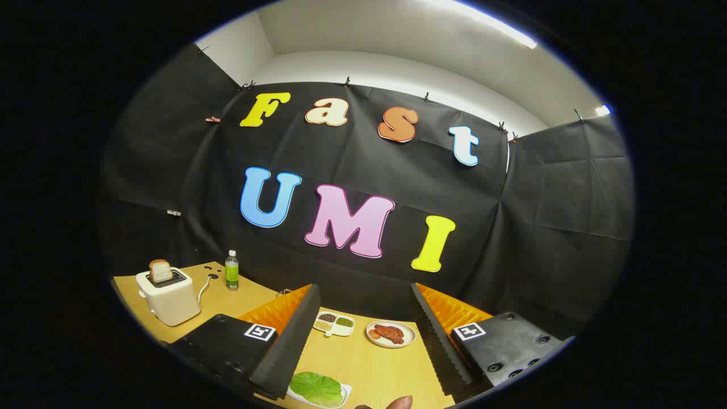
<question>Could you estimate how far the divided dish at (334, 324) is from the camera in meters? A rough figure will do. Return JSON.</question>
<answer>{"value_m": 0.57}</answer>
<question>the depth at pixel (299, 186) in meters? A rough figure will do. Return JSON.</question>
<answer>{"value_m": 0.82}</answer>
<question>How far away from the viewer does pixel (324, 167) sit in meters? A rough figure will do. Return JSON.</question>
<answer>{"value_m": 0.82}</answer>
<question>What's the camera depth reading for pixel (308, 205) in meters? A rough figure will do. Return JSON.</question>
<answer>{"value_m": 0.81}</answer>
